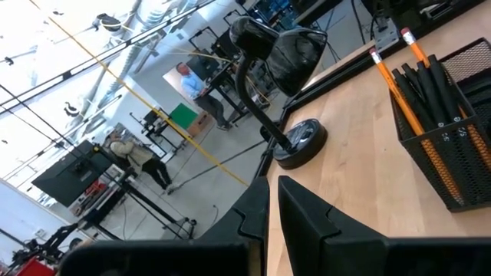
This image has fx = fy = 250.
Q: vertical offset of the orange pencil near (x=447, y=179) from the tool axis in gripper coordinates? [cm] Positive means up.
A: -5.0
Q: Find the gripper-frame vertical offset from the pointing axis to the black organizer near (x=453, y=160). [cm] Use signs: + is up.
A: -3.0
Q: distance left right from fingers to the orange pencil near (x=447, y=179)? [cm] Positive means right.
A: +16.3
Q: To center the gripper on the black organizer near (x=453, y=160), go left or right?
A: right
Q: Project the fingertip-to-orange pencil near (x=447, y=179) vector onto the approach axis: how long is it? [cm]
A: 9.3
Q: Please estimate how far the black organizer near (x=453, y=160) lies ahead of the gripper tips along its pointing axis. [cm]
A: 9.0
